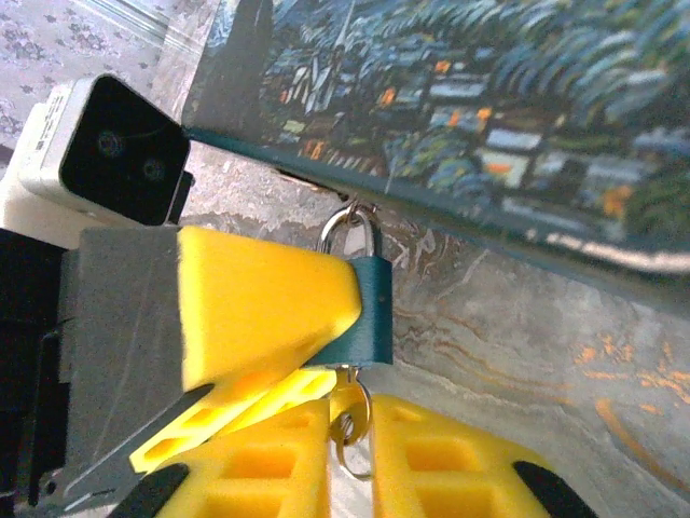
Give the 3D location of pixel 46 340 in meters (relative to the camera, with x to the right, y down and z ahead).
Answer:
(-0.075, 0.020, 0.104)

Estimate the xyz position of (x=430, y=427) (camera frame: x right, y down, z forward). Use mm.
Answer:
(15, 30, 75)

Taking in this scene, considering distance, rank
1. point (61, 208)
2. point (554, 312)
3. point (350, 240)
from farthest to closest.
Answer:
point (350, 240), point (61, 208), point (554, 312)

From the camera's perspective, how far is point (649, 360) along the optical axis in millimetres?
93

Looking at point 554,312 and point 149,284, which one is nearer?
point 149,284

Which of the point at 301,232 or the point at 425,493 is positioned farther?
the point at 301,232

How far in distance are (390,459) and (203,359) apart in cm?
3.7

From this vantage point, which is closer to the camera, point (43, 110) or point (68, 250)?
point (68, 250)

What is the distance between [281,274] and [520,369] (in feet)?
0.234

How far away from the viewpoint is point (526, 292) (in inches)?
4.65

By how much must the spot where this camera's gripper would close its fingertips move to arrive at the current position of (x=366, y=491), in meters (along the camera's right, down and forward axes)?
(0.006, 0.045, 0.051)

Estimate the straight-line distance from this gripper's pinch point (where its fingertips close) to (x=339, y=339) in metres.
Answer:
0.018

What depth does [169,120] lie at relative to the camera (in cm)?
15.5

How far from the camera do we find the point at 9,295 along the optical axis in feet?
0.326

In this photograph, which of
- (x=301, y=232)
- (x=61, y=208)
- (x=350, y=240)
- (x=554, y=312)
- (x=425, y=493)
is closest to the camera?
(x=425, y=493)

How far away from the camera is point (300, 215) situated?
22.0 cm

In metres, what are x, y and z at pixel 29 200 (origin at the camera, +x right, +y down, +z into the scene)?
(-0.095, -0.018, 0.125)

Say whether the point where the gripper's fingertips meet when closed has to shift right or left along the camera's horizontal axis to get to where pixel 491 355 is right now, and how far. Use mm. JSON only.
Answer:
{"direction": "right", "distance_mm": 41}

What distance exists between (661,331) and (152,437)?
11.0cm

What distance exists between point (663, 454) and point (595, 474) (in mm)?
15

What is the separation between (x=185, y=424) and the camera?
8.6cm

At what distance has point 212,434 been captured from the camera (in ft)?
0.324

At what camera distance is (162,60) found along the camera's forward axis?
0.621 metres

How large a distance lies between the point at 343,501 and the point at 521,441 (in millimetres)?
74

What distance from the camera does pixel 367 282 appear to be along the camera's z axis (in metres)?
0.097

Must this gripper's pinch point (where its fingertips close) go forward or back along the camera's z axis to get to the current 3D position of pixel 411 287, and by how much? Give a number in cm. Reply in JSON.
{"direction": "forward", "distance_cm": 5.8}

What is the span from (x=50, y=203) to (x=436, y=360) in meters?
0.130
